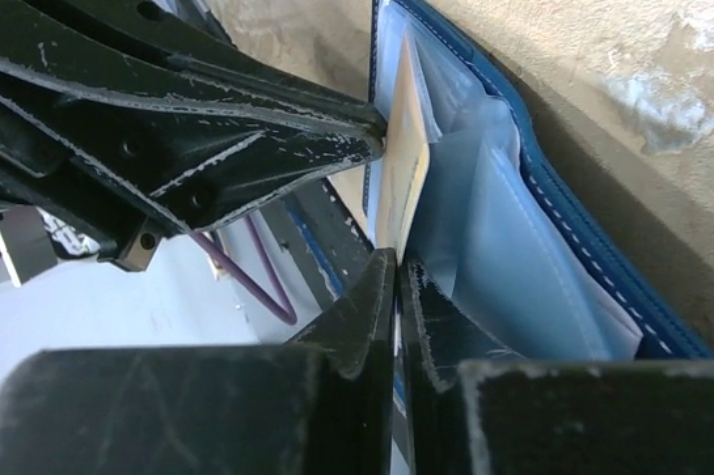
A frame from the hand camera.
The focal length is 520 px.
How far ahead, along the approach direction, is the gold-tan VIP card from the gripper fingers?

1.5 cm

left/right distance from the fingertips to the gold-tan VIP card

Right: 0.2 cm

